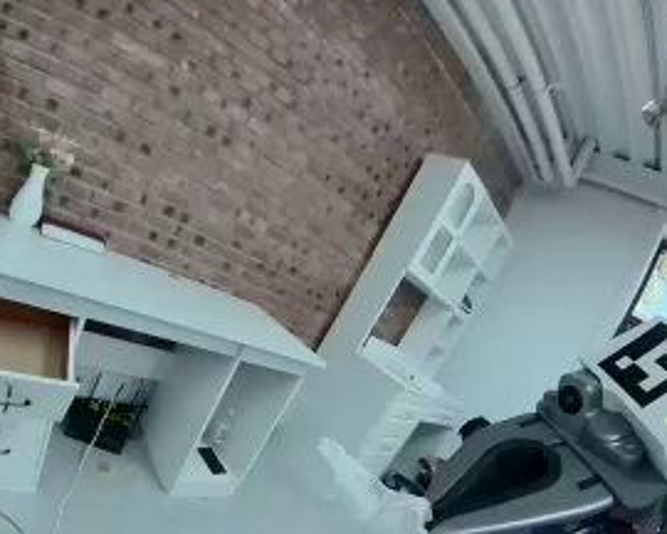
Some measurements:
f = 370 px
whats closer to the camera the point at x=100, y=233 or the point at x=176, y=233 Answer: The point at x=100, y=233
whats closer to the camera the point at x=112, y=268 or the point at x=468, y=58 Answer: The point at x=112, y=268
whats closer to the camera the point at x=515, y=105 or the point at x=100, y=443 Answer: The point at x=100, y=443
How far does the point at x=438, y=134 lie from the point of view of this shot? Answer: 8.4 feet
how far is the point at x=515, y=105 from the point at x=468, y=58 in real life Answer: 1.5 feet
